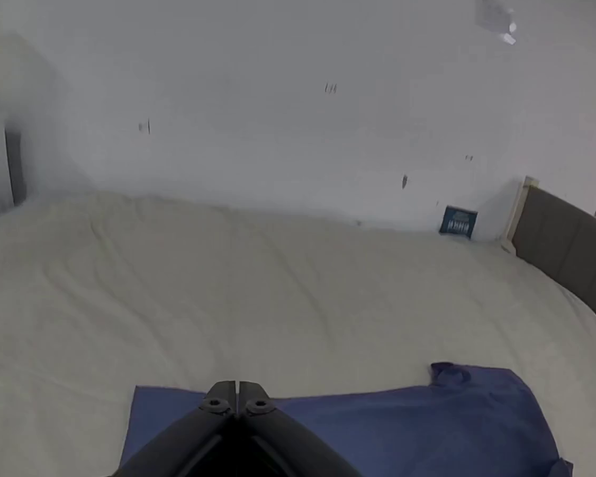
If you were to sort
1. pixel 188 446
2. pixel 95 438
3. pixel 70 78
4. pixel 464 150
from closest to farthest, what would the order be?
pixel 188 446 < pixel 95 438 < pixel 70 78 < pixel 464 150

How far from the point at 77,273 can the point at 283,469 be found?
0.60 metres

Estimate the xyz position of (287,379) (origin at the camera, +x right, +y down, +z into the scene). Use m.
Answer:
(-0.010, 0.197, 0.392)

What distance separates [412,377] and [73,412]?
492 millimetres

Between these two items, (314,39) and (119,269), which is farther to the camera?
(314,39)

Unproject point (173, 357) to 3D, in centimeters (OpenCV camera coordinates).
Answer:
(-17.1, 17.0, 37.8)

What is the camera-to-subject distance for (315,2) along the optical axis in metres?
0.84

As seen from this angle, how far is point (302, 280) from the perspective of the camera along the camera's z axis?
25.53 inches

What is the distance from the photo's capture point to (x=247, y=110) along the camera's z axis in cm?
96.7

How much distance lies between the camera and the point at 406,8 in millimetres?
861

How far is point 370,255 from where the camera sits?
0.84 m

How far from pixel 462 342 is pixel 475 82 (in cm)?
100.1

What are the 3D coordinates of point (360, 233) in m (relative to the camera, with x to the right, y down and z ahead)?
(0.212, -0.018, 1.007)

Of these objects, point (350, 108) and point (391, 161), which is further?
point (391, 161)

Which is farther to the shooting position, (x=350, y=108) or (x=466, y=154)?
(x=466, y=154)

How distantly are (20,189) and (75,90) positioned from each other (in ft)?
1.82

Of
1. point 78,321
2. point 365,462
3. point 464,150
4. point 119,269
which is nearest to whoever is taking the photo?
point 365,462

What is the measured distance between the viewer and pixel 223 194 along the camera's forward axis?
1073mm

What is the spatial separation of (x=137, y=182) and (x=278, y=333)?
872 millimetres

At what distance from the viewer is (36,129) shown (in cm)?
86.8

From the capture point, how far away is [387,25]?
88.7 cm

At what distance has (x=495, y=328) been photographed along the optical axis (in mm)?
598

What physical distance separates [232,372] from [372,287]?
402 millimetres
